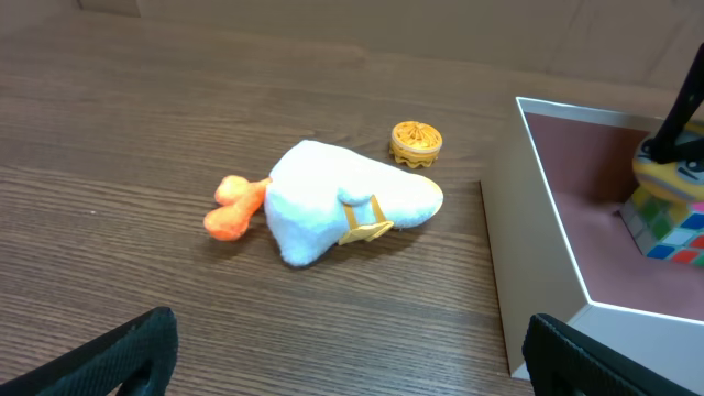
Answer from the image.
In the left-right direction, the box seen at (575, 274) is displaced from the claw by 11 cm to the right.
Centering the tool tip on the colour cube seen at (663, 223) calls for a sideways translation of 25 cm to the right.
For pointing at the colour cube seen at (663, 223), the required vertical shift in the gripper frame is down.
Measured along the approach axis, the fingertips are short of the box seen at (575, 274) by 6 cm.
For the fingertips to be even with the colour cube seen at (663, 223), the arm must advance 18 cm.
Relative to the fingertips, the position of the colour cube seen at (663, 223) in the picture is higher.
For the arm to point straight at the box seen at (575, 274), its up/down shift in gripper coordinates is 3 cm down.
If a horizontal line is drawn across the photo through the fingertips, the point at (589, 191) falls above it.
